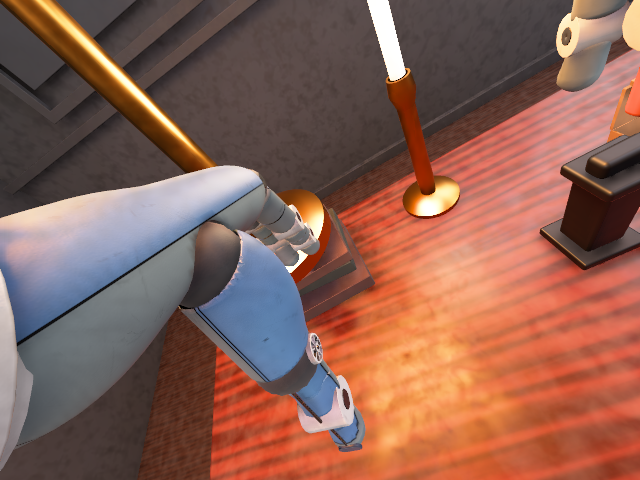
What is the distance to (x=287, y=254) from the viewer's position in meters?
0.318

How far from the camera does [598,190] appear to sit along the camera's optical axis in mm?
358

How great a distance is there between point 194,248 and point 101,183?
2.247 meters

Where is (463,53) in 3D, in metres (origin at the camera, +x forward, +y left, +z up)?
(1.742, -0.931, 1.210)

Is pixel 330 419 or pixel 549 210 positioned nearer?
pixel 330 419

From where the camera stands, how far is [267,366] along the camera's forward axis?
130 millimetres

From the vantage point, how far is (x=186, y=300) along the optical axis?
108mm

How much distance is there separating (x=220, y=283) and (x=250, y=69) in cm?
178.8

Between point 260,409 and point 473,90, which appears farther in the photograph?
point 473,90

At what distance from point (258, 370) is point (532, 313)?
52.5 cm

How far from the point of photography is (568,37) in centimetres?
17.3

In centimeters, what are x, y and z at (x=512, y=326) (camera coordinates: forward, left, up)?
(46.9, -33.6, -15.1)

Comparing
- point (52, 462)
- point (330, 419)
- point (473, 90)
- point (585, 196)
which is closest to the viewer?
point (330, 419)

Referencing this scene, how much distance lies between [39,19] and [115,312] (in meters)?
0.434

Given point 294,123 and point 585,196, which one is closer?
point 585,196

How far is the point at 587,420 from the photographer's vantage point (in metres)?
0.369

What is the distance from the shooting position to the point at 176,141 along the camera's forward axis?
0.419 meters

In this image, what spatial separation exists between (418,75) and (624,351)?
187.6 centimetres

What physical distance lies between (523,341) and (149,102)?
0.695 meters

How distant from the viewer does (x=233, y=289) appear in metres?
0.111

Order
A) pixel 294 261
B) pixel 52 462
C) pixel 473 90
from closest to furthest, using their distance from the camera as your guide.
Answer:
pixel 294 261 < pixel 52 462 < pixel 473 90

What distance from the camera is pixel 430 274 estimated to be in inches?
23.27

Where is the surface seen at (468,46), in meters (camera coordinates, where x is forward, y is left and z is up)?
(1.719, -0.951, 1.239)
